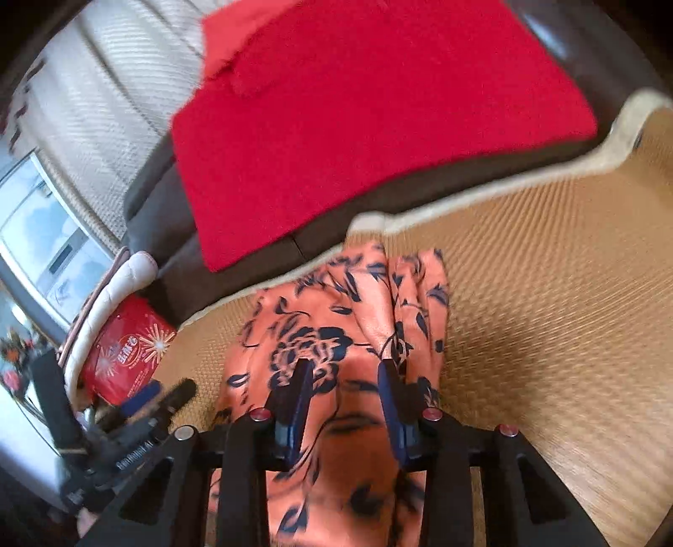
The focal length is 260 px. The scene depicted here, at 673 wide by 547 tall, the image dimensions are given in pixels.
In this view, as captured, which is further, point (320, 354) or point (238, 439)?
point (320, 354)

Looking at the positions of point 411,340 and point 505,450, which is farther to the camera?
point 411,340

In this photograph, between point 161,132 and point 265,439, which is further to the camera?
point 161,132

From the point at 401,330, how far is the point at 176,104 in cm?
95.2

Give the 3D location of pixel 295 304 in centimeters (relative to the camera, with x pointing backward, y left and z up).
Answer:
(-25.8, 4.1, -1.3)

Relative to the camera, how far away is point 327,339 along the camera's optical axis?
0.672 ft

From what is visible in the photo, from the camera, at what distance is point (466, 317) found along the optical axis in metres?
0.222

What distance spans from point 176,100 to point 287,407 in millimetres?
975

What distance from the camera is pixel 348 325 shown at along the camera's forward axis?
0.207 m

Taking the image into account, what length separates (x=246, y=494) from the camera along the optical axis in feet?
0.153

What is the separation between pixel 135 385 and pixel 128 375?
34 millimetres

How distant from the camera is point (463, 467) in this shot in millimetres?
52

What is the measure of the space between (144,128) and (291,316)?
0.957 m

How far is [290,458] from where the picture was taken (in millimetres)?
68

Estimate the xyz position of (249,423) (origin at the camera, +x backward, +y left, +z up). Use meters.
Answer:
(-0.074, 0.029, -0.043)

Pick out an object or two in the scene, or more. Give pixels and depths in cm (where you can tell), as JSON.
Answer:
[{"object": "pale cushion", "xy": [122, 278]}, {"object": "red snack packet", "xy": [126, 349], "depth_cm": 51.7}]

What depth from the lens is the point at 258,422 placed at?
0.247ft

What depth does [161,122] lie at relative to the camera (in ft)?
1.954
